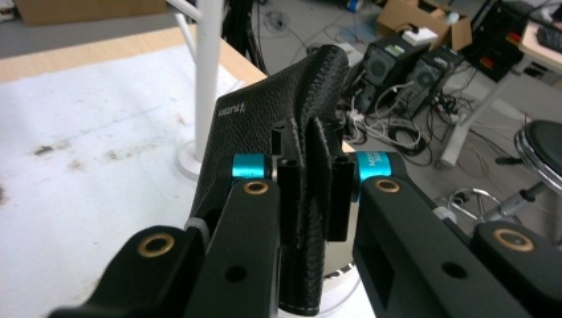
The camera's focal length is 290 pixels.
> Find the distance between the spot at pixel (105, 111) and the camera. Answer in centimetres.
38.5 centimetres
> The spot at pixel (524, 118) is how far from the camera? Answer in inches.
76.9 inches
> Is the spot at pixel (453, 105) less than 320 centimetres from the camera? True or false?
True
